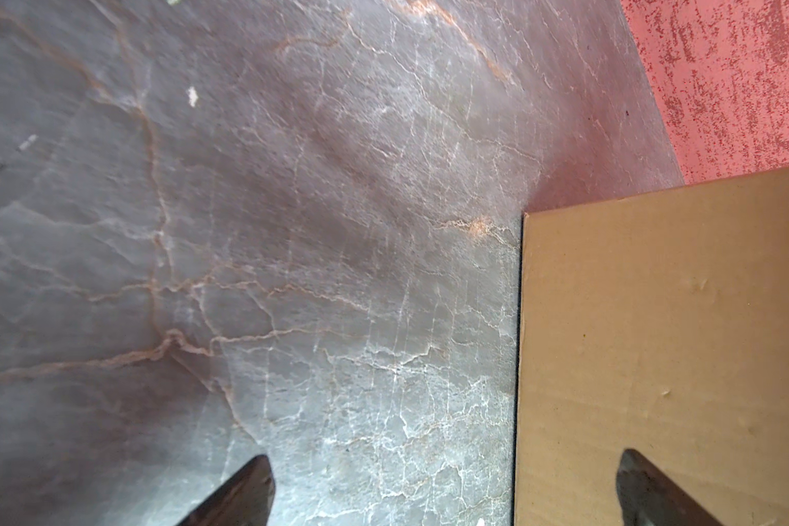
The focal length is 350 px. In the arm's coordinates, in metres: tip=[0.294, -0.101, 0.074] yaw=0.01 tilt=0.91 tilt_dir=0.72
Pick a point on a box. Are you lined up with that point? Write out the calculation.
Box: pixel (733, 312)
Going straight down, the gripper lands at: (328, 416)
Error right in the image ≈ 0.124 m
Error up in the image ≈ 0.039 m
Image right, in the arm's axes = (cos(yaw), sin(yaw)) = (cos(0.01), sin(0.01)) = (1.000, 0.010)
Image up, in the arm's axes = (-sin(yaw), cos(yaw)) = (-0.010, 1.000)
Move = error right × image right + error up × image up = 0.124 × (1.000, 0.010) + 0.039 × (-0.010, 1.000) = (0.124, 0.040) m
Target = tip + move = (0.294, -0.101) + (0.124, 0.040) = (0.418, -0.061) m
Distance to move = √(0.124² + 0.040²) = 0.130 m
Lined up (within 0.02 m)? 0.130 ≥ 0.02, so no
